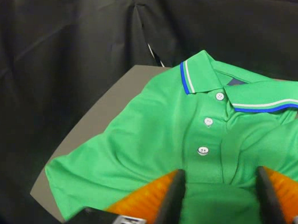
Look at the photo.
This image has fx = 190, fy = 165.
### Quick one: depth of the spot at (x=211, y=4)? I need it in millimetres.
Roughly 633 mm.

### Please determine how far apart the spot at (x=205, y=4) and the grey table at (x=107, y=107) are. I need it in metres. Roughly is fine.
Estimated: 0.67 m.

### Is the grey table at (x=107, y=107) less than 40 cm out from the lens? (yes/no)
Yes

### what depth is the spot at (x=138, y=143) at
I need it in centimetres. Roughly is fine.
The camera is 20 cm from the spot at (x=138, y=143).

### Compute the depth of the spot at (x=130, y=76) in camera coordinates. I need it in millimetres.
361 mm.

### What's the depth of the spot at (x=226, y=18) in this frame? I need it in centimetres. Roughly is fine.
That's 64 cm.

